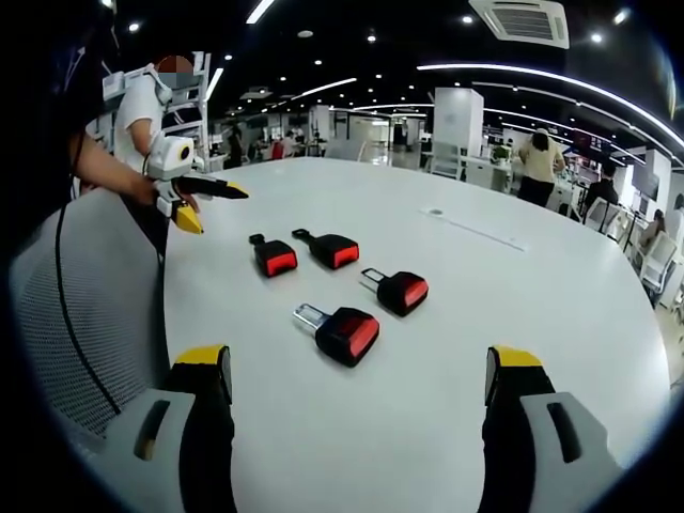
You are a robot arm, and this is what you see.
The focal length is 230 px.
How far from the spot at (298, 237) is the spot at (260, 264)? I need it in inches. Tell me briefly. About 5 inches apart.
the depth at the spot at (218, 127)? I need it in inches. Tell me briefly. About 203 inches from the camera.
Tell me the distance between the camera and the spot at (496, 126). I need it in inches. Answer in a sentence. It's 190 inches away.
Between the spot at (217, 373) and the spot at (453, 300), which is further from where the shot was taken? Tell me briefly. The spot at (453, 300).
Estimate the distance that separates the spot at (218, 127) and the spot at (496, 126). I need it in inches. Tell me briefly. ~323 inches
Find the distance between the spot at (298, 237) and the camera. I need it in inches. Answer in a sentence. The spot at (298, 237) sits about 17 inches away.
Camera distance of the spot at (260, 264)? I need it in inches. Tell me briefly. Looks like 13 inches.
